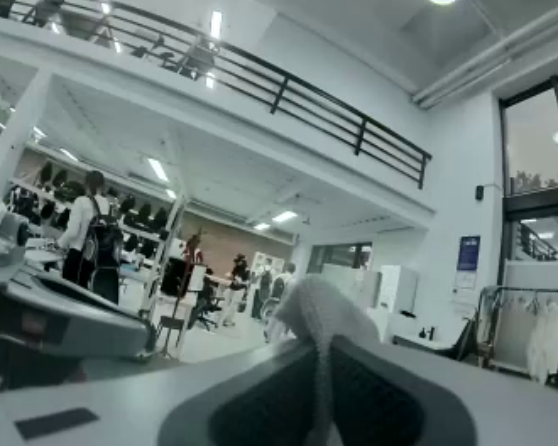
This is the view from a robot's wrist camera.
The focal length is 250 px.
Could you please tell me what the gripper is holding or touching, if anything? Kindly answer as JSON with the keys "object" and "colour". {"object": "cloth-like item", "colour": "whitish grey"}
Check which of the point at <462, 100> and the point at <501, 24> is farther from the camera. Answer in a sentence. As for the point at <462, 100> and the point at <501, 24>, the farther away is the point at <462, 100>.
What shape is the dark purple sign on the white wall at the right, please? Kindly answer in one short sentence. The sign is an upright rectangle.
Estimate how far the point at <501, 24> lies from the cloth located at <315, 318> in the physical scene. Measure in metres. Answer in a sentence. The straight-line distance between the cloth located at <315, 318> and the point at <501, 24> is 4.61 metres.
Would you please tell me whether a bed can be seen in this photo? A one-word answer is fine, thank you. No
Which lies at the greater depth: the point at <264, 0> or the cloth located at <315, 318>? Answer in a sentence. Of the two, the point at <264, 0> and the cloth located at <315, 318>, the farther is the point at <264, 0>.
